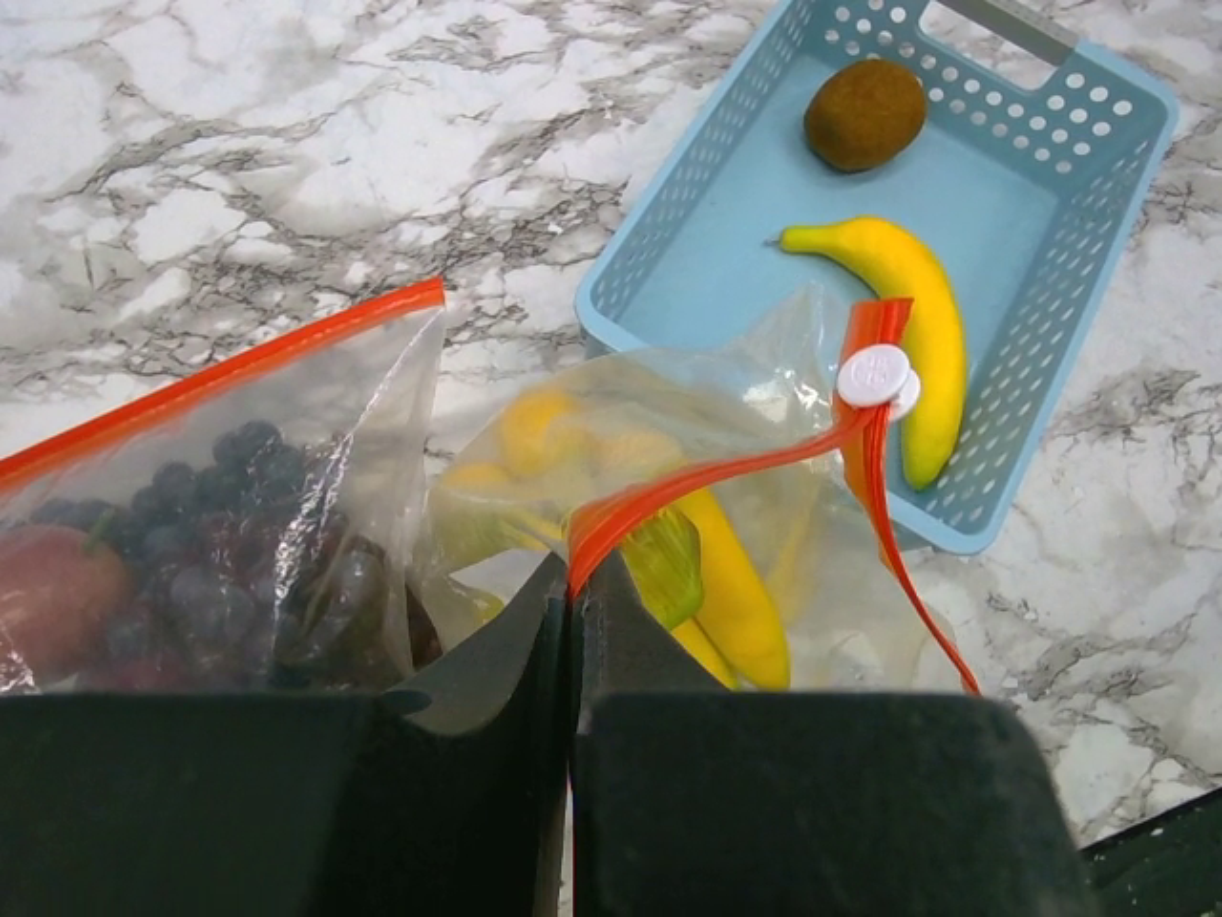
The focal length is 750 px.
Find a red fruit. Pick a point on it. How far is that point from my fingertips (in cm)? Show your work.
Where the fingertips would meet: pixel (581, 562), depth: about 14.9 cm
Red fruit: pixel (65, 581), depth: about 27.2 cm
Forward = object depth - fingertip depth = 27.2 - 14.9 = 12.3 cm
Right of the fingertips: about -19.6 cm
Down from the fingertips: about 2.3 cm
Total distance = sqrt(forward^2 + right^2 + down^2) = sqrt(12.3^2 + (-19.6)^2 + 2.3^2) = 23.3 cm
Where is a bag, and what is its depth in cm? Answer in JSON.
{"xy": [205, 539], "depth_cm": 27.7}
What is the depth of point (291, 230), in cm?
40.7
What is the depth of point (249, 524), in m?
0.280
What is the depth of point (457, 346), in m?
0.400
